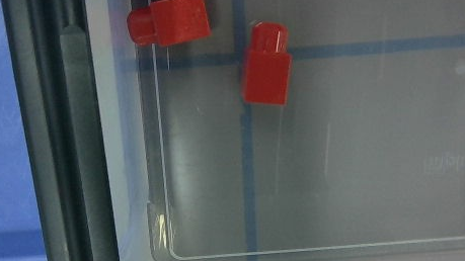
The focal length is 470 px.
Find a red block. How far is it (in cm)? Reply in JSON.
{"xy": [266, 66], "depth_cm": 33.5}
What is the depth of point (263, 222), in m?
0.41
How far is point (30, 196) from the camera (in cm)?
39.8
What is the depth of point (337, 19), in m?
0.37
